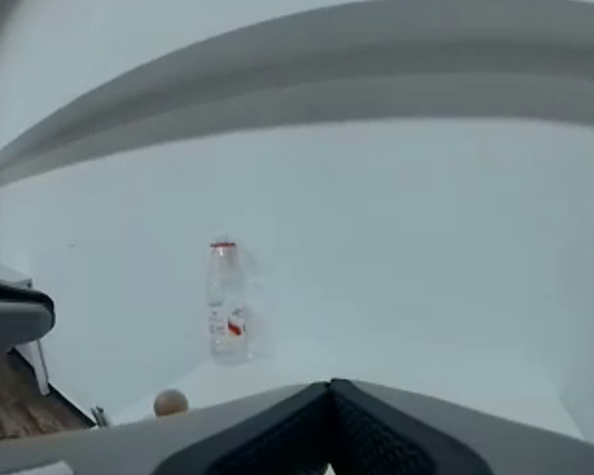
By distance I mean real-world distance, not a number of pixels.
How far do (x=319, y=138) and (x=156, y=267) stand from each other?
24.30 inches

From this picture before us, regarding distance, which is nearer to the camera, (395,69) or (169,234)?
(395,69)

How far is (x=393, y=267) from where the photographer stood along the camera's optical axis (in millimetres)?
550

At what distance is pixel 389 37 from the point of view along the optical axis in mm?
482

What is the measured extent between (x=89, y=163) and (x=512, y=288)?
4.594 feet

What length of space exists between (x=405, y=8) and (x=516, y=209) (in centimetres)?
40.9

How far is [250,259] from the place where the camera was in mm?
698

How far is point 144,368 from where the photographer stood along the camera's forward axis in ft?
3.086

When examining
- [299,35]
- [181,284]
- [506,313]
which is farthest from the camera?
[181,284]

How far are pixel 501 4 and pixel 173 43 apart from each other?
65.2 cm

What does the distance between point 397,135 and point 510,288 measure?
371mm

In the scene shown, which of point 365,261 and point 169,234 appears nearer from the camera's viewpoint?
point 365,261

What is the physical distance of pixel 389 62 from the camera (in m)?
0.523

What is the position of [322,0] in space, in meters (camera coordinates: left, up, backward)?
(-0.033, 0.407, -0.418)

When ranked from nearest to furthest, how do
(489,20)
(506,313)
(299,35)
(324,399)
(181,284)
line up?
1. (324,399)
2. (489,20)
3. (506,313)
4. (299,35)
5. (181,284)

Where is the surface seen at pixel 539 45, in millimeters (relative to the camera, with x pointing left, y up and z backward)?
(-452, 381, -381)

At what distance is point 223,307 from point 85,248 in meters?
0.789

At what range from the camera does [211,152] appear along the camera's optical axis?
73.3 cm

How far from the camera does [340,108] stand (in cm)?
57.8

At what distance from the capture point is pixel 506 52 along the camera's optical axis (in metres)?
0.418

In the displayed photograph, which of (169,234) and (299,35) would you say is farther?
(169,234)

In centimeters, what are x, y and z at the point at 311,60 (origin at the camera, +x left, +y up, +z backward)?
(-2.4, 40.1, -59.8)

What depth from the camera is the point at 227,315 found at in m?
0.654
